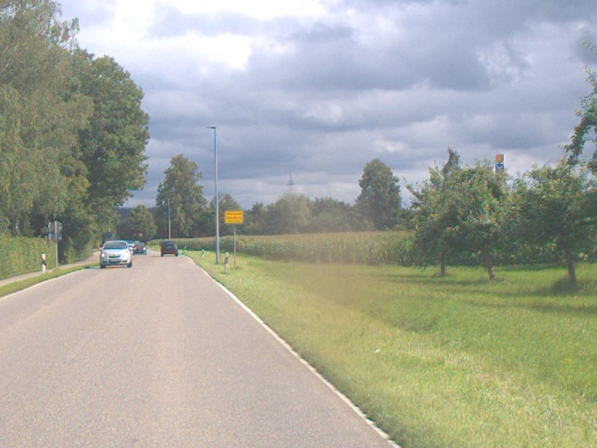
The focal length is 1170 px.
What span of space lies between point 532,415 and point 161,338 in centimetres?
825

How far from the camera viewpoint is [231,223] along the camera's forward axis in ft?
193

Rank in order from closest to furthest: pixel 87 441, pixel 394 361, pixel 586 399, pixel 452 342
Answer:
pixel 87 441 < pixel 586 399 < pixel 394 361 < pixel 452 342

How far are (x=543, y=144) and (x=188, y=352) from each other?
1023cm

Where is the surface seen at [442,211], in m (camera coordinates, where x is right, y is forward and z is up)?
(6.29, 52.16, 0.50)

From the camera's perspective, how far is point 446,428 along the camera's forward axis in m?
8.84

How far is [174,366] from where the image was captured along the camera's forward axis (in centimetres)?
1392

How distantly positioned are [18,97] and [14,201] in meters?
6.27

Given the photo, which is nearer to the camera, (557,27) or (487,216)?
(557,27)

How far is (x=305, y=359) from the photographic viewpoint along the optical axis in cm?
1494

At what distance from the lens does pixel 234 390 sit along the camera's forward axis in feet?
38.8

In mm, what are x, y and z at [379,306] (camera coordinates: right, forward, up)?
(1776, 26009, -1742)

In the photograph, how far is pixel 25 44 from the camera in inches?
3097

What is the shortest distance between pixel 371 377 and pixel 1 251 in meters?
59.6

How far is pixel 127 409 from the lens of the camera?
10508 millimetres

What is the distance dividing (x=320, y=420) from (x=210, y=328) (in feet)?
31.9

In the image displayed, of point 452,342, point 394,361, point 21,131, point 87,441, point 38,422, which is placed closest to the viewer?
point 87,441

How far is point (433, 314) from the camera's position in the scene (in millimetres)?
21846

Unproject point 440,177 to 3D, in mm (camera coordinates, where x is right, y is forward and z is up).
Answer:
(7086, 59544, 2221)

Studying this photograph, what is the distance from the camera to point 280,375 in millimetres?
13242

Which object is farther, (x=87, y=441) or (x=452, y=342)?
(x=452, y=342)

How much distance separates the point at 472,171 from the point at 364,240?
2490 centimetres

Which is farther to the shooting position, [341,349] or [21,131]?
[21,131]
